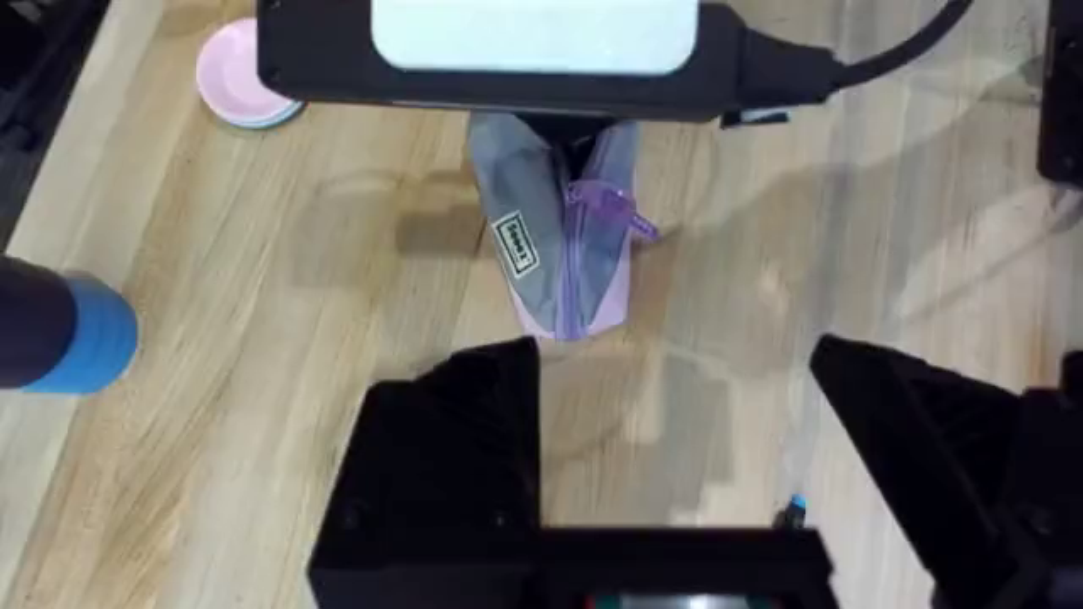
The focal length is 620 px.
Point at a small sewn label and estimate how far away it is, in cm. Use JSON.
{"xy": [510, 227], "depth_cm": 37.5}
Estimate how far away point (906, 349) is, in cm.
42.3
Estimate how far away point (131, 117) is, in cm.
44.6
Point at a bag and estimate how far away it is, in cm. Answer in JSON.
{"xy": [566, 220], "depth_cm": 34.7}
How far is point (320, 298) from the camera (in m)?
0.423
